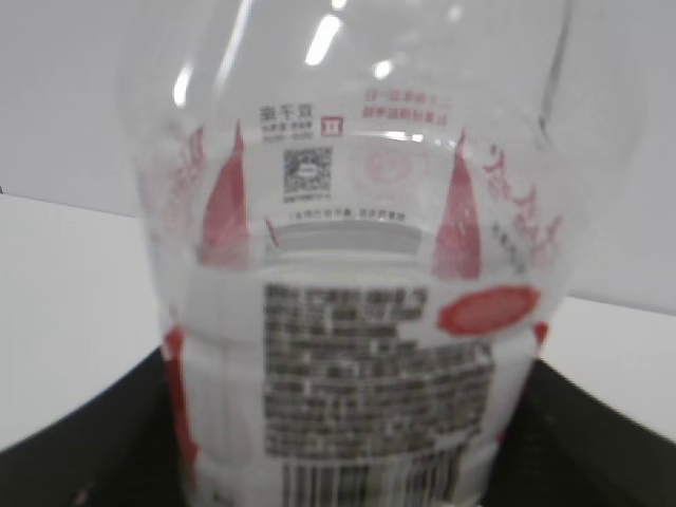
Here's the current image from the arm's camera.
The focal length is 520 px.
The estimated depth of the surface at (70, 442) from the camera is 6.9 cm.
The estimated depth of the surface at (89, 45) from the camera is 33.5 cm.
The estimated depth of the surface at (75, 348) from the camera is 28.3 cm.
The estimated depth of the surface at (43, 43) from the camera is 34.3 cm.
The estimated depth of the surface at (131, 270) from the camera is 34.2 cm.
The estimated depth of the surface at (95, 41) from the camera is 33.2 cm.
In the real scene, the surface at (89, 45) and the surface at (75, 348) are separated by 19.0 cm, point to point.
